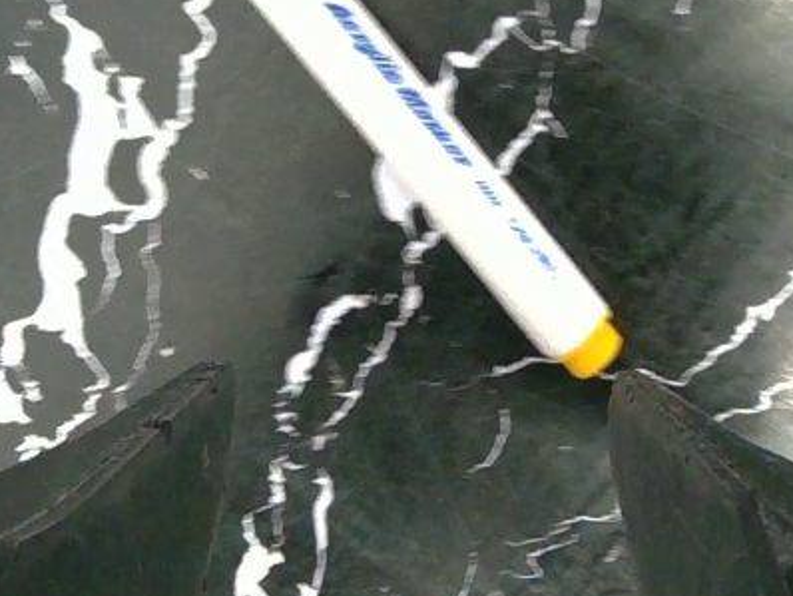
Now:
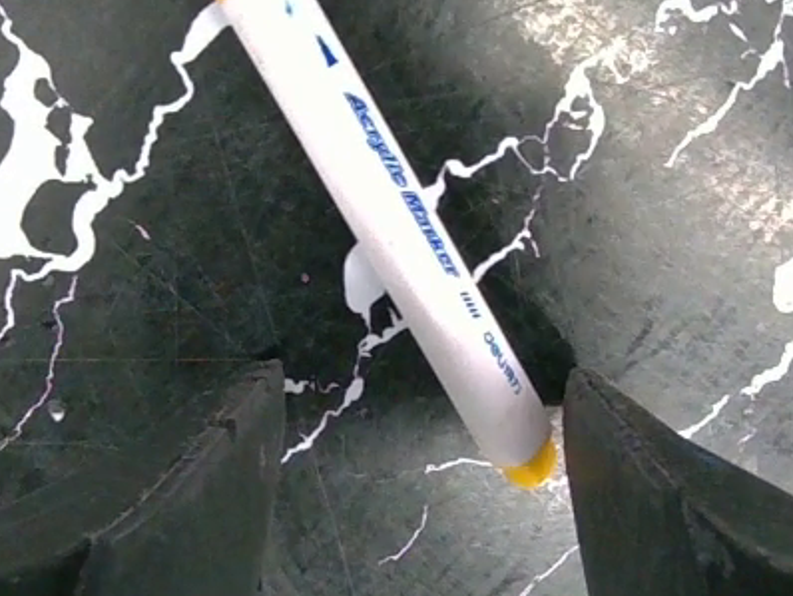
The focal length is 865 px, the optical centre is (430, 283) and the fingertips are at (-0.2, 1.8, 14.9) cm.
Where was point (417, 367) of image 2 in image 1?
[462, 269]
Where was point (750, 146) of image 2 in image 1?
out of view
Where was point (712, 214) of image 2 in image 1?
[745, 57]
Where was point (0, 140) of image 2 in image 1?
[72, 112]
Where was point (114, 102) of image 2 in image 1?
[152, 59]
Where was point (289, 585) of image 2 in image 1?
[391, 498]
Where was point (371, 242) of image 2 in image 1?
[379, 148]
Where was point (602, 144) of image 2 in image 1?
[606, 5]
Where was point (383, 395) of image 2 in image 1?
[440, 300]
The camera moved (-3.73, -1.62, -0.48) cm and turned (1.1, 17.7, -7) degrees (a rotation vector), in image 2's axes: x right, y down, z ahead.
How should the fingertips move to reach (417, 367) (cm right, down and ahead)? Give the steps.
In image 1: (462, 269)
Lens distortion: small
Without the rotation = (462, 269) rotated by (-1.1, -17.7, 7) degrees = (190, 273)
Disparity in x = 190 - 417 = -227 px
Pixels from centre = 190 - 430 = -240 px
Depth = (focal length × move right - pixels from centre × move ahead) / disparity = (865 × (-3.73) - (-240) × (-0.48)) / (-227) = (-3226.45 - 115.2) / (-227) = -3341.65 / (-227) = 14.7 cm
Right of the camera = (x - centre x) × depth / focal length = (417 - 430) × 14.7 / 865 = -0.2 cm
Down from the camera = (y - centre y) × depth / focal length = (367 - 283) × 14.7 / 865 = 1.4 cm
Offset = (right, down, depth) - fingertips = (-0.2, 1.4, 14.7) - (-0.2, 1.8, 14.9) = (0.0, -0.4, -0.2) cm
Between the fingers? yes
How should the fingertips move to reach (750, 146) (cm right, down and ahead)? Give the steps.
In image 1: out of view, so can't triangulate
Depth by eye ≈ 13.9 cm
Right of the camera = (x - centre x) × depth / focal length = (750 - 430) × 13.9 / 865 = 5.1 cm
Down from the camera = (y - centre y) × depth / focal length = (146 - 283) × 13.9 / 865 = -2.2 cm
Offset = (right, down, depth) - fingertips = (5.1, -2.2, 13.9) - (-0.2, 1.8, 14.9) = (5.3, -4.0, -1.0) cm
Between the fingers? no
